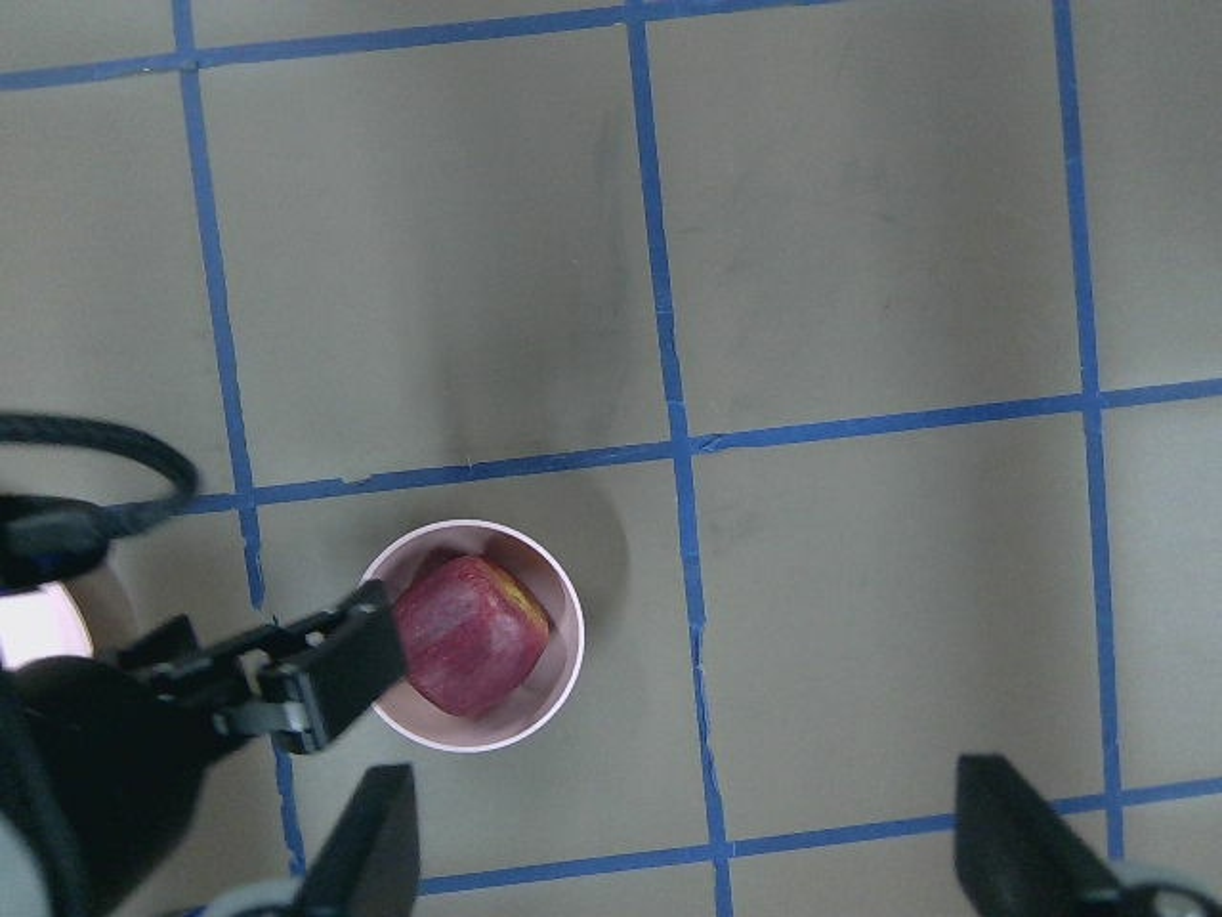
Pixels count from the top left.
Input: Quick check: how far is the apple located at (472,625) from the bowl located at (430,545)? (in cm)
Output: 5.3 cm
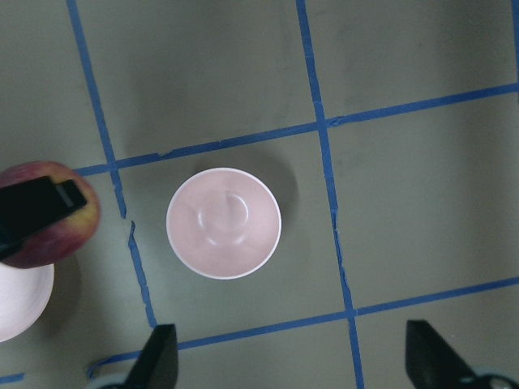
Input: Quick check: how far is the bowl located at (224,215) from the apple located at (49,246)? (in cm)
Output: 22.2 cm
